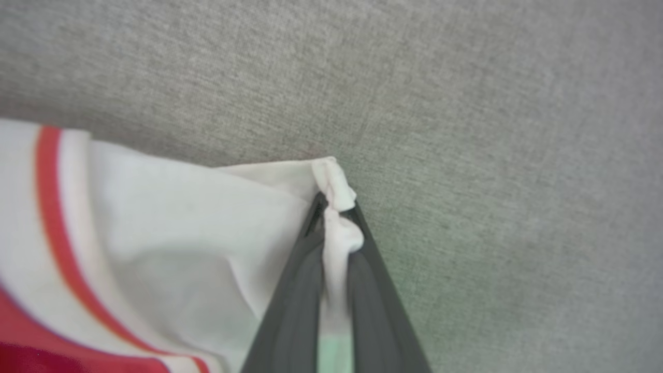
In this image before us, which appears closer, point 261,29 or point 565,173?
point 261,29

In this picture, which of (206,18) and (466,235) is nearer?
(206,18)

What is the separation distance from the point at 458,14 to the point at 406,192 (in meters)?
0.065

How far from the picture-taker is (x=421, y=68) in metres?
0.086

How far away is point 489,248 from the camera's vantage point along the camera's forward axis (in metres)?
0.102

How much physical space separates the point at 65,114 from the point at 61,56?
0.67 inches

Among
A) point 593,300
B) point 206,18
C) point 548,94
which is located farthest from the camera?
point 593,300

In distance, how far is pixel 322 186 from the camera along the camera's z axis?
0.284ft

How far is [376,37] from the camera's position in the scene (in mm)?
82

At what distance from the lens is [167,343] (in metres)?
0.089

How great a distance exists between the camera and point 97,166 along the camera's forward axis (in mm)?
75

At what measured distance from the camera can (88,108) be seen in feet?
0.243

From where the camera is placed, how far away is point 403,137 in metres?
0.089

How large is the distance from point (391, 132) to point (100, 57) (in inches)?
3.69

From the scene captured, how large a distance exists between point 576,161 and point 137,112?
166mm

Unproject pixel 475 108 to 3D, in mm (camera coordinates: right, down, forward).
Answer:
(53, -28, 91)

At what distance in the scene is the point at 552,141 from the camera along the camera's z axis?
98mm

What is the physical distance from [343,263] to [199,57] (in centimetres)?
7.6

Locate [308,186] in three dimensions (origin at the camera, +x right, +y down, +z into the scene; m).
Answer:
(-0.008, 0.001, 0.088)

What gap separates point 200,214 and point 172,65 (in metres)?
0.047

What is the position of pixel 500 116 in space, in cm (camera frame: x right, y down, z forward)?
(6.4, -2.5, 9.3)

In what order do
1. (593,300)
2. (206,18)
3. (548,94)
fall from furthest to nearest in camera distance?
(593,300), (548,94), (206,18)

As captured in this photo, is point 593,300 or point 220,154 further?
point 593,300
